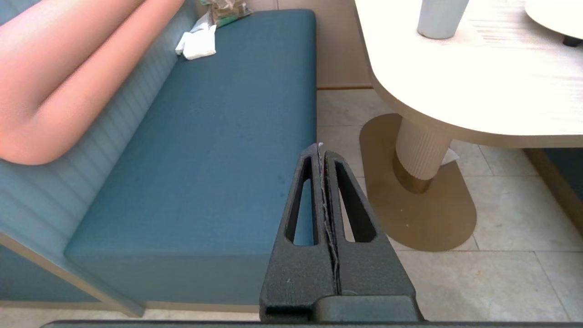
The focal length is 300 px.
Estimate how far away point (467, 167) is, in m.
1.33
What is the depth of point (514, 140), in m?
0.34
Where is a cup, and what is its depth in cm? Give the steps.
Pixel: (430, 28)
Edges: (419, 19), (460, 19)
Size in pixels = 460 − 419 = 41 px
Physical size ≈ 6.1 cm
Distance = focal length × physical size ÷ size in pixels = 300 × 6.1 ÷ 41 = 44.6 cm
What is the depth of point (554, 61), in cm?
42.5
